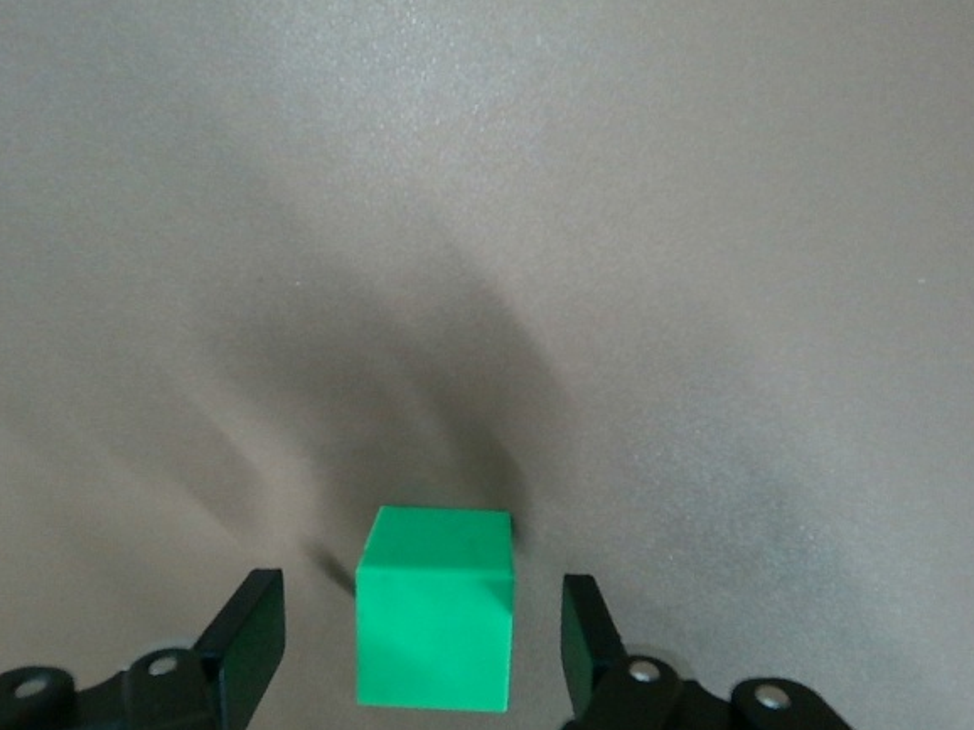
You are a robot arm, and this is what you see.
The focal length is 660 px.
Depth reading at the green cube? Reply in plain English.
The camera is 13.3cm from the green cube.
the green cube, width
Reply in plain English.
About 3.2cm, judging by the image.
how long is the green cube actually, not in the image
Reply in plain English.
It's about 4.5cm long.
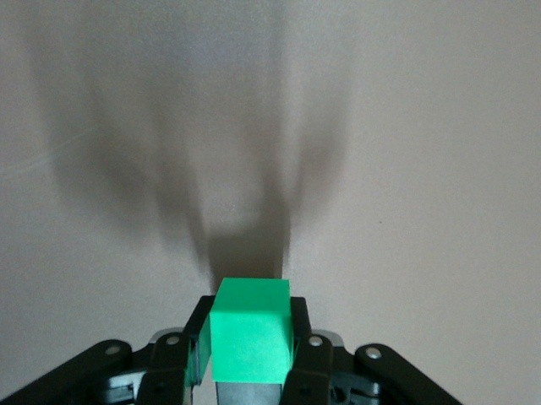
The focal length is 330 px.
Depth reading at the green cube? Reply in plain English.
The camera is 12.8cm from the green cube.
